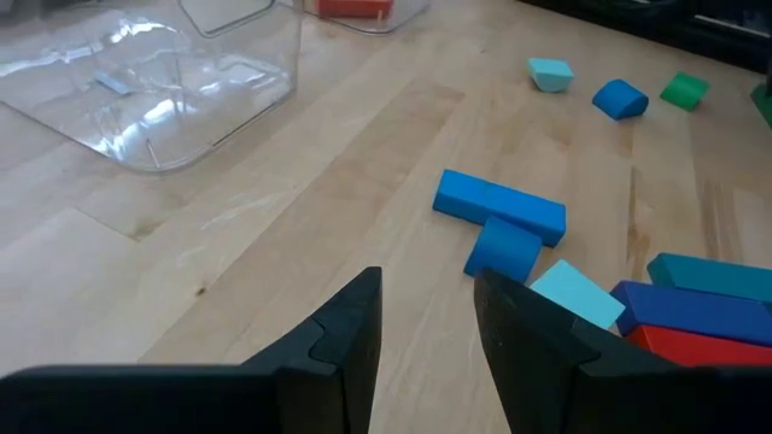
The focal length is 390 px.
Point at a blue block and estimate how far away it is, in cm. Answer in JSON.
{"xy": [473, 199], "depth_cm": 22.4}
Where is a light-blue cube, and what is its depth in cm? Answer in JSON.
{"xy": [550, 71], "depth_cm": 34.6}
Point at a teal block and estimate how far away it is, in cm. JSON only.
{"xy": [563, 285], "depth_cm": 18.6}
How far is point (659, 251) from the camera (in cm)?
23.5
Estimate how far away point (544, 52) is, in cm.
41.3
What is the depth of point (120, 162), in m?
0.227
